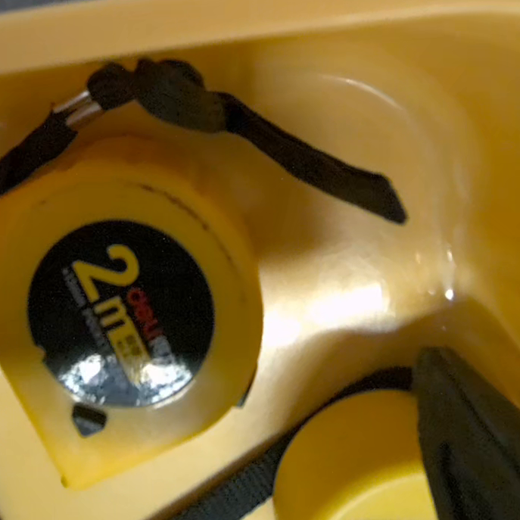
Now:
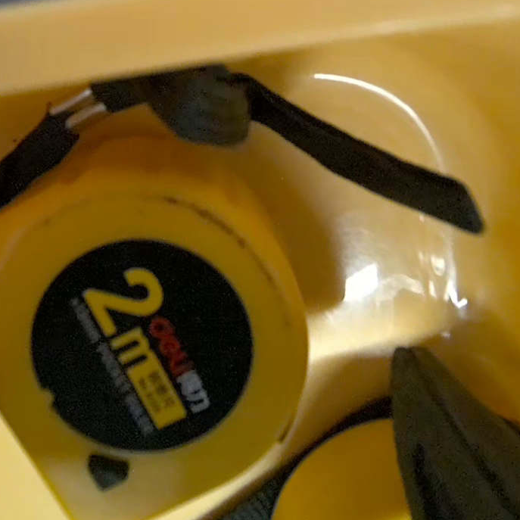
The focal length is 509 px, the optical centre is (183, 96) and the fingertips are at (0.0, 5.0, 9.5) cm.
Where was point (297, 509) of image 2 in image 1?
[295, 468]
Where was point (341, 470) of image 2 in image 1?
[334, 433]
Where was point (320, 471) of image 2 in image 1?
[316, 435]
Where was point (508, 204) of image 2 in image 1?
[488, 193]
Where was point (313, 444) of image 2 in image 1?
[313, 412]
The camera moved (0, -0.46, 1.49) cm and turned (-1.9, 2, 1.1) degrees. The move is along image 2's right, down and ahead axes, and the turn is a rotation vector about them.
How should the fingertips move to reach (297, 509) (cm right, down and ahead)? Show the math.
In image 1: (295, 468)
Lens distortion: small
Without the rotation = (295, 468) rotated by (1.9, -2, -1.1) degrees = (281, 438)
Shift in y = 438 - 509 = -71 px
Pixels from centre = 438 - 96 = 342 px
Depth = (focal length × move down - pixels from centre × move ahead) / shift = (509 × (-0.46) - 342 × 1.49) / (-71) = (-234.14 - 509.58) / (-71) = -743.72 / (-71) = 10.5 cm
Right of the camera ≈ 2.3 cm
Down from the camera ≈ 8.0 cm
Offset = (right, down, depth) - fingertips = (2.3, 8.0, 10.5) - (0.0, 5.0, 9.5) = (2.3, 3.0, 1.0) cm
Would the fingertips close on that exact spot? no
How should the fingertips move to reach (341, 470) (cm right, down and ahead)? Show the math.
In image 1: (334, 433)
Lens distortion: small
Without the rotation = (334, 433) rotated by (1.9, -2, -1.1) degrees = (318, 403)
Shift in y = 403 - 470 = -67 px
Pixels from centre = 403 - 96 = 307 px
Depth = (focal length × move down - pixels from centre × move ahead) / shift = (509 × (-0.46) - 307 × 1.49) / (-67) = (-234.14 - 457.43) / (-67) = -691.57 / (-67) = 10.3 cm
Right of the camera ≈ 3.2 cm
Down from the camera ≈ 7.1 cm
Offset = (right, down, depth) - fingertips = (3.2, 7.1, 10.3) - (0.0, 5.0, 9.5) = (3.2, 2.1, 0.8) cm
Would the fingertips close on that exact spot? no
